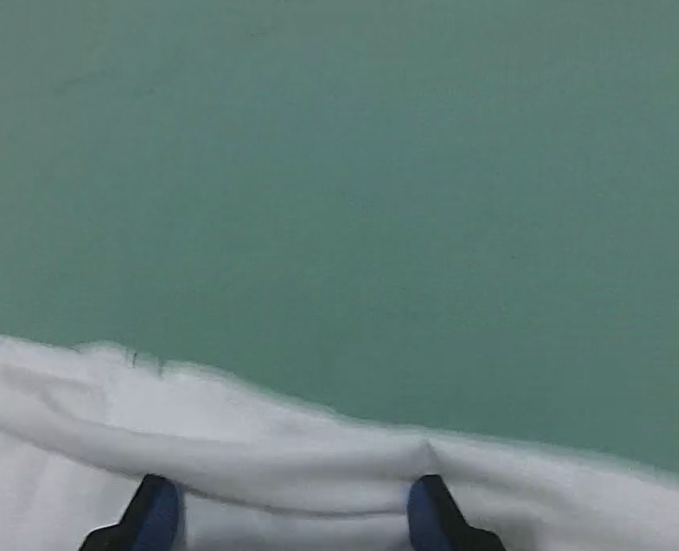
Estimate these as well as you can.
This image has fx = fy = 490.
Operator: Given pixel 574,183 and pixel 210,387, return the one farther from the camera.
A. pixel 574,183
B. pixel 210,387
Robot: A.
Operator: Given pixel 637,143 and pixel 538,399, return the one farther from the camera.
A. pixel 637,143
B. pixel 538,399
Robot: A.
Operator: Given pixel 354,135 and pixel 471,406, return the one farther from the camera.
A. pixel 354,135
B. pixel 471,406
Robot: A.
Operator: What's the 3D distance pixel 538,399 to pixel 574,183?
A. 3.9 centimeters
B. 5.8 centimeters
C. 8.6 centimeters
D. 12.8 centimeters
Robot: C.
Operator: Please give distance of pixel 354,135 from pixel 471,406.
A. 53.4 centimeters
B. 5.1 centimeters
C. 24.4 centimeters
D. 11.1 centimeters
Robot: D.
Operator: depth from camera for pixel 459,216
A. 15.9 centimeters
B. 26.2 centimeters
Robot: A.
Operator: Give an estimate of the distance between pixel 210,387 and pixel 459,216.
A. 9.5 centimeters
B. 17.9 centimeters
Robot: A.
